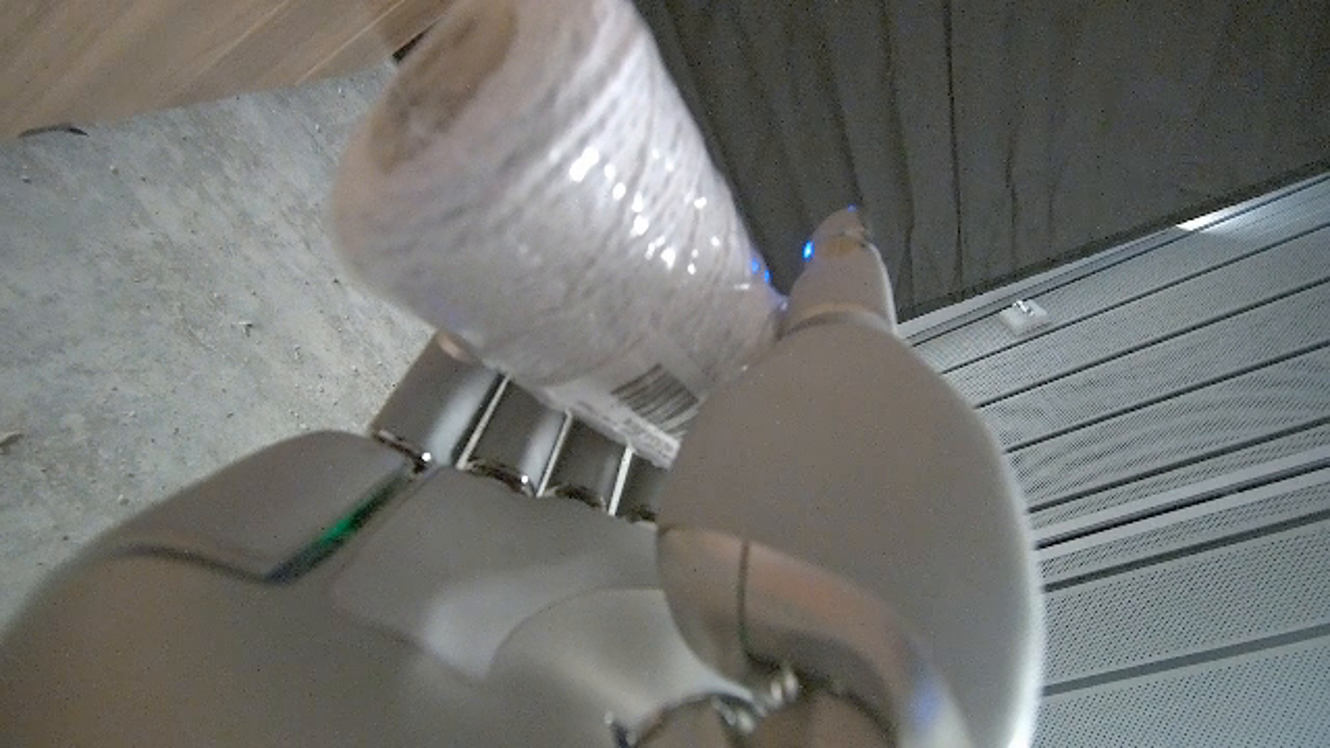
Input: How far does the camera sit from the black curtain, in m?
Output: 0.824
